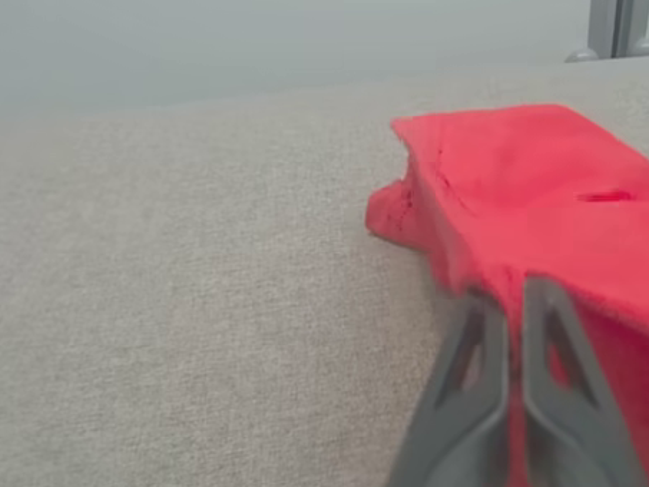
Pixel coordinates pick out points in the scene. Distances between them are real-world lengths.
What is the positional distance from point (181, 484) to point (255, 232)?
0.368 feet

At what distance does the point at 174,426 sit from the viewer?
225 millimetres

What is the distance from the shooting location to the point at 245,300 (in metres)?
0.26

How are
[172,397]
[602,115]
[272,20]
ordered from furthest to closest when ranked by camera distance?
[272,20] > [602,115] > [172,397]

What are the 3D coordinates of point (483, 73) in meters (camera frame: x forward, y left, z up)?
(0.403, -0.091, 0.098)

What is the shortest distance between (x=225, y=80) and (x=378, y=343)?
50.6 centimetres

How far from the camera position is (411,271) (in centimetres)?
25.8

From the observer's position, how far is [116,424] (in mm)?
230

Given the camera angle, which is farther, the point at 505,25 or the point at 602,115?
the point at 505,25

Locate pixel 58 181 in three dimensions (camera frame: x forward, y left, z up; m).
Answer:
(0.362, 0.116, 0.029)

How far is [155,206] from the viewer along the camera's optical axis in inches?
12.82

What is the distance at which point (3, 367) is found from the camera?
10.24 inches

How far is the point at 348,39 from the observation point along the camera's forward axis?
0.67m

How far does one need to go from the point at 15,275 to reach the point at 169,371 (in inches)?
3.64

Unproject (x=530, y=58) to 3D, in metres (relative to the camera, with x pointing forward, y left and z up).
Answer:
(0.692, -0.206, 0.189)

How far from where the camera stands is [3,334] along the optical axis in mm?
273

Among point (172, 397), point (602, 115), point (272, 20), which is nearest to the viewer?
point (172, 397)

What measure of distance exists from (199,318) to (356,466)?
0.278 feet

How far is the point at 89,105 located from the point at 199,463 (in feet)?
1.79

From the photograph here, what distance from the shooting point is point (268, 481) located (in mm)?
203

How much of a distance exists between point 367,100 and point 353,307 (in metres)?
0.17
